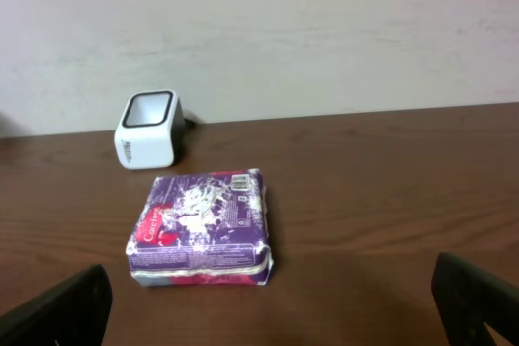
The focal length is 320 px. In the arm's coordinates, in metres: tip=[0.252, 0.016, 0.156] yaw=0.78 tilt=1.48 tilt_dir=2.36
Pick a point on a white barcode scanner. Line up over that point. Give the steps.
White barcode scanner: at (151, 127)
Going straight down, the gripper lands: below the picture
Gap right in the picture ≈ -0.177 m
Gap up in the picture ≈ 0.372 m
Picture right, in the arm's axes = (cos(yaw), sin(yaw)) = (cos(0.78), sin(0.78)) = (0.711, 0.703)
Picture up, in the arm's axes = (-sin(yaw), cos(yaw)) = (-0.703, 0.711)
Move = gap right * picture right + gap up * picture up = -0.177 * (0.711, 0.703) + 0.372 * (-0.703, 0.711) = (-0.387, 0.140) m
New position = tip + move = (0.252, 0.016) + (-0.387, 0.140) = (-0.135, 0.156) m
Distance to move = sqrt((-0.387)^2 + 0.140^2) = 0.412 m
Lined up already (within 0.02 m)? 0.412 >= 0.02, so no
